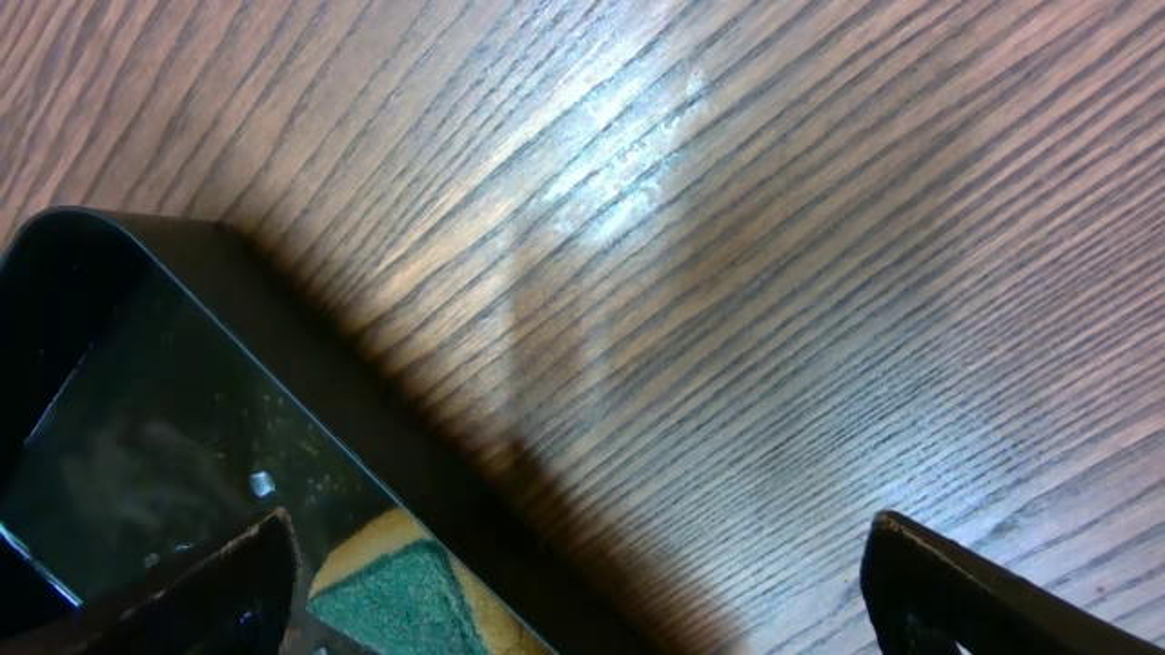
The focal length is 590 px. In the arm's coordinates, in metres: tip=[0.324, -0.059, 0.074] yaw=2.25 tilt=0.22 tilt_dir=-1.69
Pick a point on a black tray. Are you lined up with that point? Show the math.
Black tray: pixel (148, 401)
Spot straight below the gripper: (622, 370)
Offset right in the picture ≈ -0.164 m
Offset up in the picture ≈ -0.022 m
Picture right, in the arm's axes = (cos(yaw), sin(yaw)) = (cos(2.25), sin(2.25)) = (-0.628, 0.778)
Picture up, in the arm's axes = (-sin(yaw), cos(yaw)) = (-0.778, -0.628)
Move = offset right × picture right + offset up × picture up = -0.164 × (-0.628, 0.778) + (-0.022) × (-0.778, -0.628) = (0.120, -0.114) m
Target = tip + move = (0.324, -0.059) + (0.120, -0.114) = (0.444, -0.173) m
Distance to move = √(0.120² + (-0.114)²) = 0.166 m
Lined up (within 0.02 m)? 0.166 ≥ 0.02, so no
